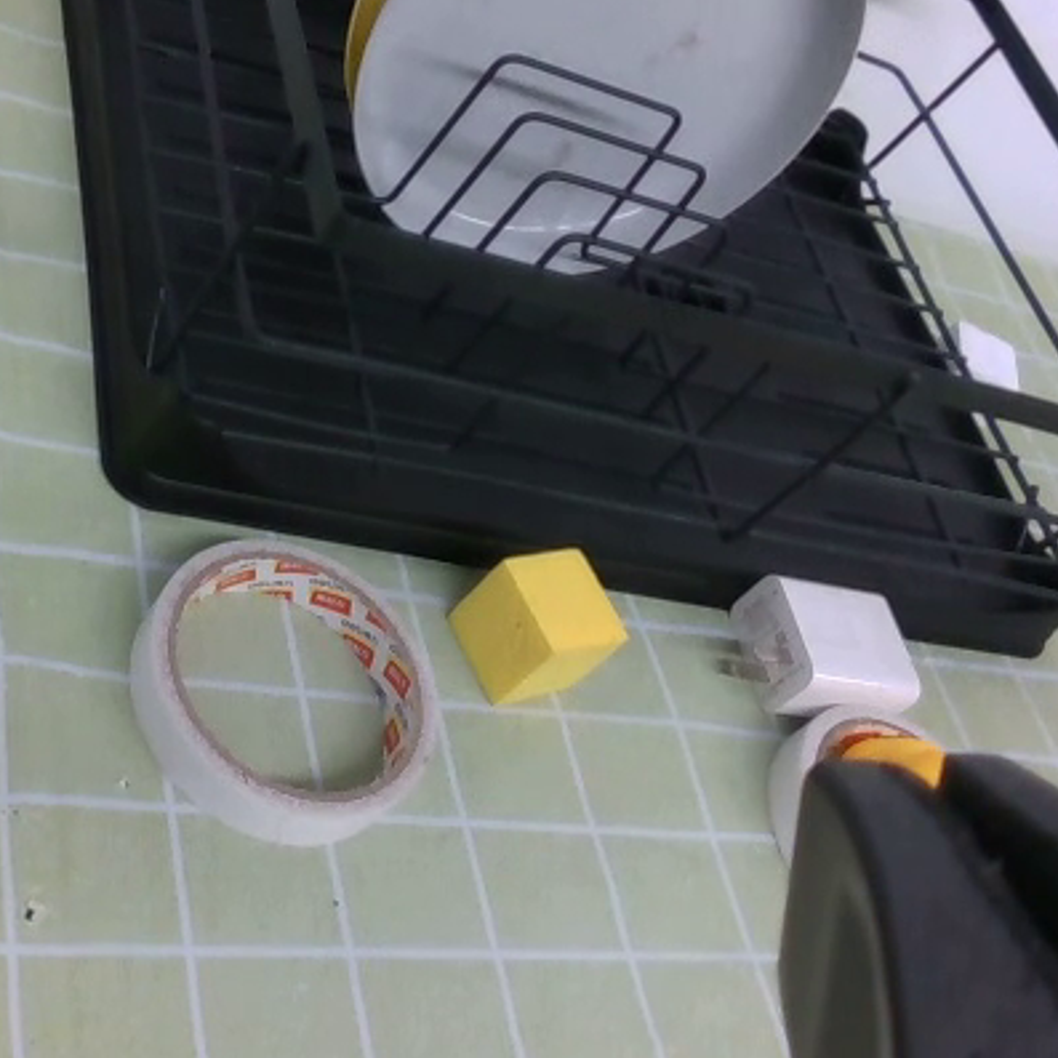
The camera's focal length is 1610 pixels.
which direction does the yellow cube located at (539, 622) need to be dragged to reach the rack located at (742, 406), right or left?
[A] left
[B] right
-> B
Image-space vertical direction needed to move the yellow cube located at (539, 622) onto the rack located at (742, 406): up or down?
[A] down
[B] up
-> B
Check this for me: is the yellow cube located at (539, 622) wider than 2 centimetres?
[A] No
[B] Yes
-> B
